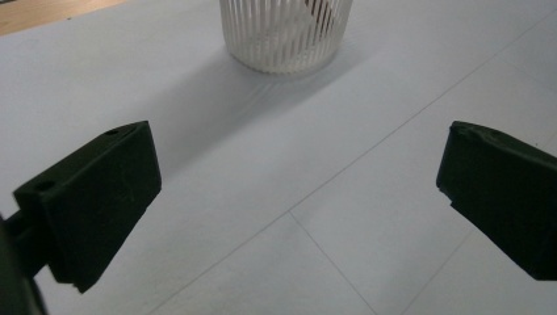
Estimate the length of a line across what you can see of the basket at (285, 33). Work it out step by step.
Physical size ≈ 11.2 cm
Edges: (223, 37), (342, 37)
Apparent size = 342 - 223 = 119 px
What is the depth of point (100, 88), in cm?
24.6
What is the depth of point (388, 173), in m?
0.224
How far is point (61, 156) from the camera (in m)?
0.208
